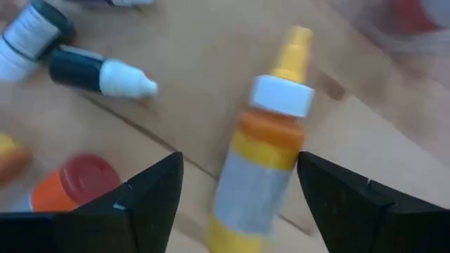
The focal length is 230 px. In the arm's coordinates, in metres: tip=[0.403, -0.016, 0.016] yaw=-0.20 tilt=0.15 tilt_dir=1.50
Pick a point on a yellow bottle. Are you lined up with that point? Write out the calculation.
Yellow bottle: at (264, 169)
Where the gripper would land: (246, 165)
Error right in the picture: about 0.008 m
Error up in the picture: about -0.001 m
Picture right, in the arm's axes = (cos(yaw), sin(yaw)) = (cos(-0.20), sin(-0.20)) = (0.980, -0.199)
Picture up, in the arm's axes = (-sin(yaw), cos(yaw)) = (0.199, 0.980)
Move = error right * picture right + error up * picture up = 0.008 * (0.980, -0.199) + (-0.001) * (0.199, 0.980) = (0.008, -0.003) m
Target = tip + move = (0.403, -0.016) + (0.008, -0.003) = (0.411, -0.019) m
Length of the move = sqrt(0.008^2 + (-0.003)^2) = 0.009 m
Lined up (within 0.02 m)? 0.009 < 0.02, so yes
